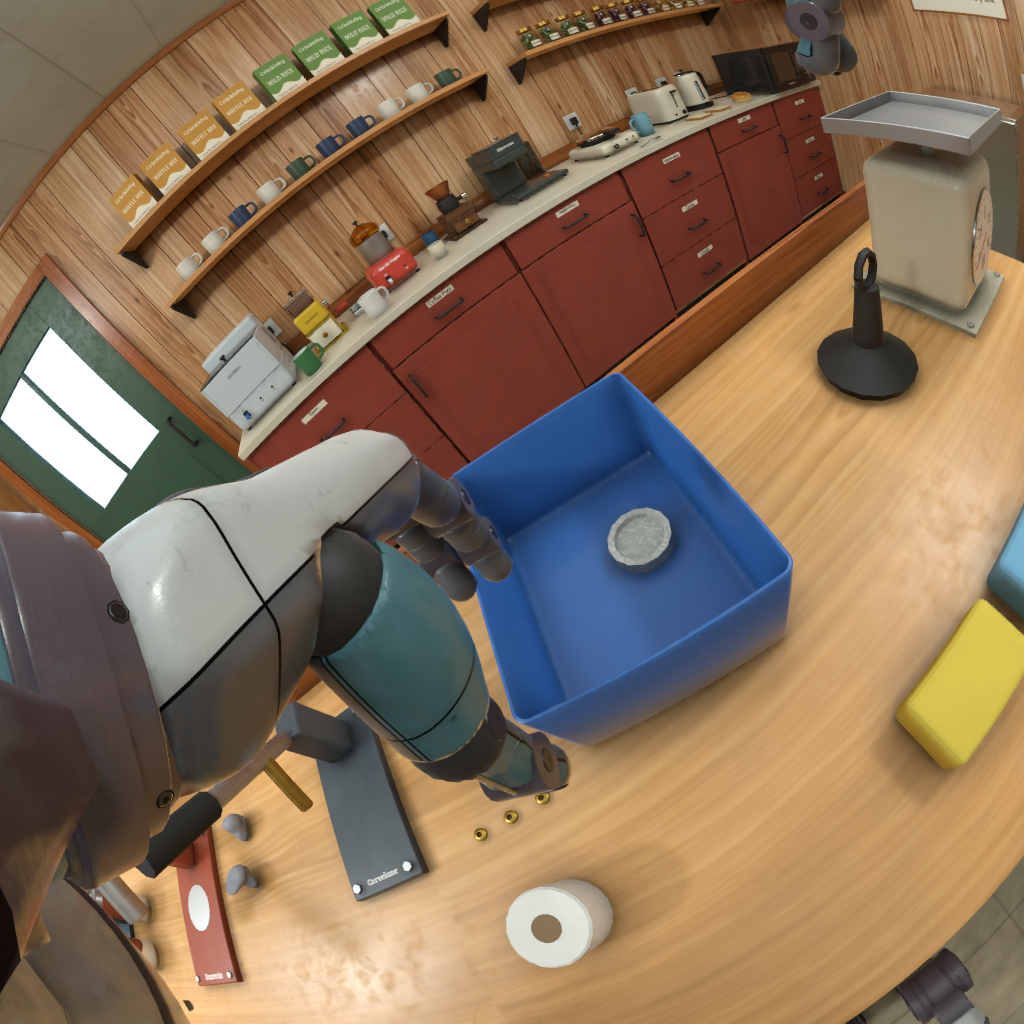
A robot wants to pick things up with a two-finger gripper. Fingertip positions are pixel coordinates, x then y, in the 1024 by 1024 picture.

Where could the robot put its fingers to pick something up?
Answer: [[846, 279], [880, 281]]

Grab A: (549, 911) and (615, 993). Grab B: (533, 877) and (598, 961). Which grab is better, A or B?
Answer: B

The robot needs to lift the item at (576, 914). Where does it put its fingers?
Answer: [[538, 875], [591, 964]]

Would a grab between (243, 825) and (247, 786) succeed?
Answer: No

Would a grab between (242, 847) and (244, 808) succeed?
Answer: Yes

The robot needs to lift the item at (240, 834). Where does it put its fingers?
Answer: [[241, 810], [246, 846]]

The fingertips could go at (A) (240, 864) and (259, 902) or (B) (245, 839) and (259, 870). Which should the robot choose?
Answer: A

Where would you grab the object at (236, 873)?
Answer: [[245, 853], [257, 909]]

